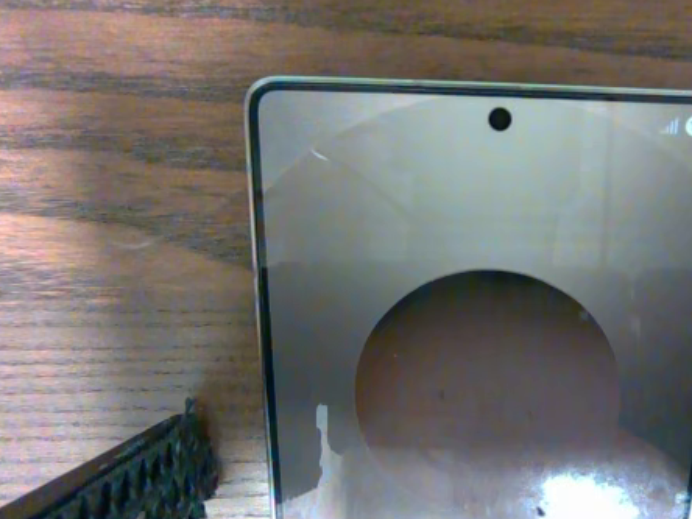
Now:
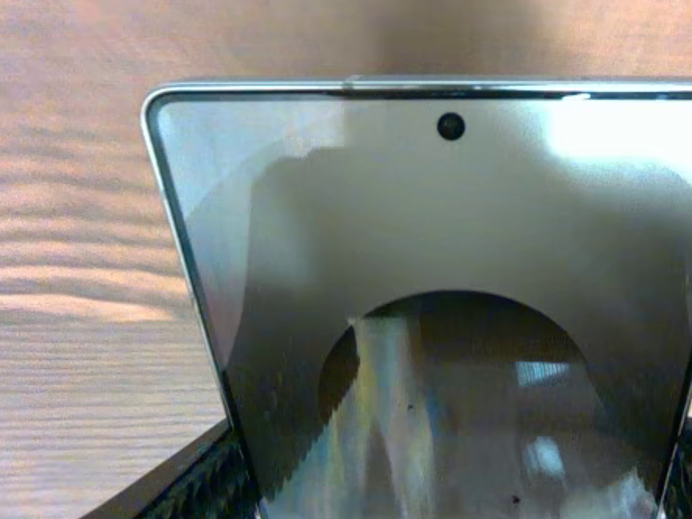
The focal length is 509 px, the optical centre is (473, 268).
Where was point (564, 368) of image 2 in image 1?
moved
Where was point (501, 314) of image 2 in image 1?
moved
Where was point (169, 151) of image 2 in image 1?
moved
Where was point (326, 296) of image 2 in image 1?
moved
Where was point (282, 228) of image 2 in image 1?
moved
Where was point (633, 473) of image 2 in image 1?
moved
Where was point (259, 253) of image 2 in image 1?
moved
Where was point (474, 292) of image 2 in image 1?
moved
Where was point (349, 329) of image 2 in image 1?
moved
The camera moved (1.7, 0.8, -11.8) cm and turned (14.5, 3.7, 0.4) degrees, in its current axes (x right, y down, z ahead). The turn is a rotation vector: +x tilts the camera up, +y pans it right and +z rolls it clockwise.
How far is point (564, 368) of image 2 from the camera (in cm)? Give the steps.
In image 1: it moved, so can't triangulate
Estimated depth ≈ 7.8 cm
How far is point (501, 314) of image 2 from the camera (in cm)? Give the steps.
In image 1: it moved, so can't triangulate
Estimated depth ≈ 7.4 cm
